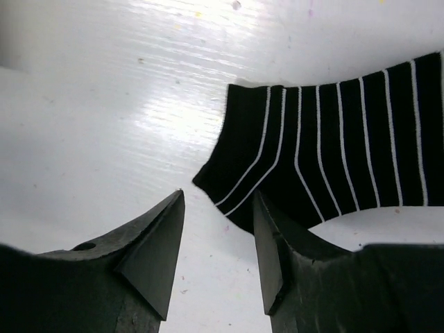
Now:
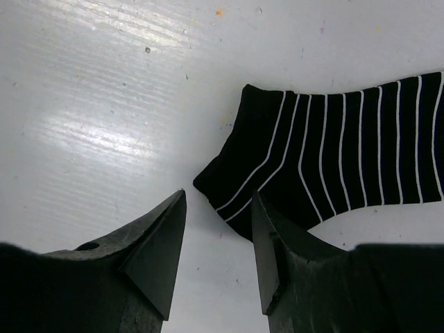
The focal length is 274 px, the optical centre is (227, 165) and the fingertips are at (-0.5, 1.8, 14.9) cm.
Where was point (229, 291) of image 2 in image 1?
[241, 280]
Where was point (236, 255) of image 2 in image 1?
[244, 246]
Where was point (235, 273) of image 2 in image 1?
[245, 263]
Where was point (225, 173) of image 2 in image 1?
[220, 172]
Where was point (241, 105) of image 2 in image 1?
[227, 105]
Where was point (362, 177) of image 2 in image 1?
[373, 174]
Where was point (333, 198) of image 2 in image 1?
[337, 197]
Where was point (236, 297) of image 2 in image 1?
[249, 285]
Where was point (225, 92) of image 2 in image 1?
[214, 93]
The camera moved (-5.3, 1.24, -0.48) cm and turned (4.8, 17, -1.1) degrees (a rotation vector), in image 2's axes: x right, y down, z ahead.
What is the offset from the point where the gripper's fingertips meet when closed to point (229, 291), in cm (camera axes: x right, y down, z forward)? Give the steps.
In image 1: (241, 280)
Lens distortion: small
With the camera's turn undone = (241, 280) rotated by (-4.8, -17, 1.1) degrees = (154, 312)
Shift in x = 154 - 229 = -75 px
Pixels from centre = 154 - 227 = -73 px
Depth = (focal length × move right - pixels from centre × move ahead) / shift = (274 × (-5.3) - (-73) × (-0.48)) / (-75) = (-1452.2 - 35.04) / (-75) = -1487.24 / (-75) = 19.8 cm
Right of the camera = (x - centre x) × depth / focal length = (229 - 227) × 19.8 / 274 = 0.1 cm
Down from the camera = (y - centre y) × depth / focal length = (291 - 165) × 19.8 / 274 = 9.1 cm
Offset = (right, down, depth) - fingertips = (0.1, 9.1, 19.8) - (-0.5, 1.8, 14.9) = (0.6, 7.3, 4.9) cm
Between the fingers? no
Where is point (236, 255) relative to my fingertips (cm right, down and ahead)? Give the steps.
In image 1: (244, 246)
Lens distortion: small
With the camera's turn undone = (244, 246) rotated by (-4.8, -17, 1.1) degrees = (159, 274)
Shift in x = 159 - 236 = -77 px
Pixels from centre = 159 - 227 = -68 px
Depth = (focal length × move right - pixels from centre × move ahead) / shift = (274 × (-5.3) - (-68) × (-0.48)) / (-77) = (-1452.2 - 32.64) / (-77) = -1484.84 / (-77) = 19.3 cm
Right of the camera = (x - centre x) × depth / focal length = (236 - 227) × 19.3 / 274 = 0.6 cm
Down from the camera = (y - centre y) × depth / focal length = (255 - 165) × 19.3 / 274 = 6.3 cm
Offset = (right, down, depth) - fingertips = (0.6, 6.3, 19.3) - (-0.5, 1.8, 14.9) = (1.1, 4.5, 4.4) cm
Between the fingers? no
